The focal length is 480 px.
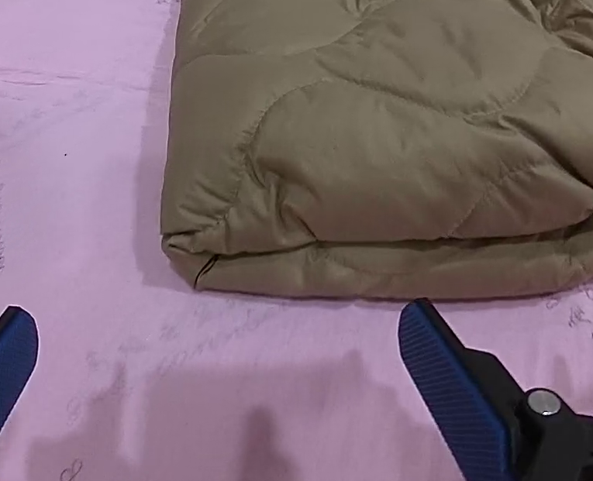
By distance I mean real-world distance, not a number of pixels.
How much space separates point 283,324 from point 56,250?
135 millimetres

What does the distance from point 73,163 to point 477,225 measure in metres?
0.244

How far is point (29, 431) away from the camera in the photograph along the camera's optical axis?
177 mm

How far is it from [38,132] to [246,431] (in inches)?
10.04

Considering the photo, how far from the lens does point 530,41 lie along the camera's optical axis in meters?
0.180

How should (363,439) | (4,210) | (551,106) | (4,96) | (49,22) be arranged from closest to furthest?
(551,106) < (363,439) < (4,210) < (4,96) < (49,22)

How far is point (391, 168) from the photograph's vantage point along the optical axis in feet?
0.542

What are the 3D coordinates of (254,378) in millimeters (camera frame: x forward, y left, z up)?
(197, 16, -59)

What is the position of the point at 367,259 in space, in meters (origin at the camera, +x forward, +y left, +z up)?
(0.196, -0.029, -0.008)

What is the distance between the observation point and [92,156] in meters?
0.286

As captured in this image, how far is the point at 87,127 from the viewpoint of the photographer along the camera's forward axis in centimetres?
30.0

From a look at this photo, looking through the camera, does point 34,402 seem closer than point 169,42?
Yes

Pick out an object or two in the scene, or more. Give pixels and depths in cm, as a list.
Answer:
- tan quilted jacket (410, 101): 16.8 cm
- pink sheet (30, 101): 31.3 cm

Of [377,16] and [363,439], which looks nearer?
[363,439]

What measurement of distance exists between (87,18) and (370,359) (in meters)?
0.359

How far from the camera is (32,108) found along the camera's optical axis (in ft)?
1.015

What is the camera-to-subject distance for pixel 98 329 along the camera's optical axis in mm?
213

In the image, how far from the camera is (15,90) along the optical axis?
1.039ft
